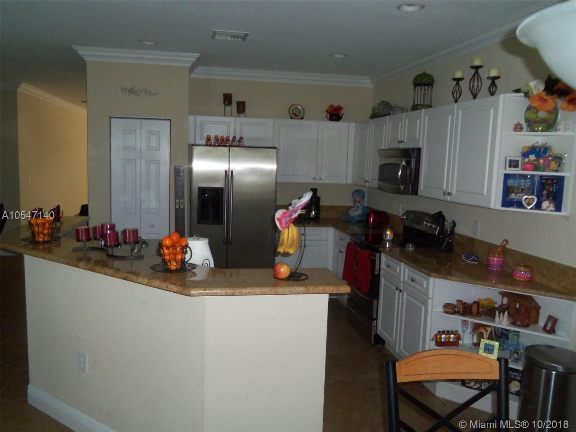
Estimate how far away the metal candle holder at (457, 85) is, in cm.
377.2
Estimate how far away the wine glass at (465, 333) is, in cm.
334.6
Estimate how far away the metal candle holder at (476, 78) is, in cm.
352.3
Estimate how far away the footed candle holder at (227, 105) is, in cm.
561.3
